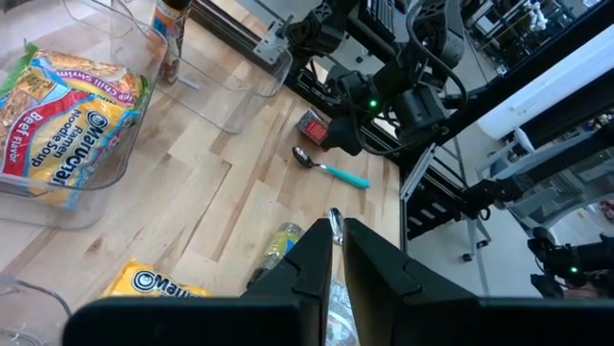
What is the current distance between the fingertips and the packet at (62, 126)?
About 13.2 inches.

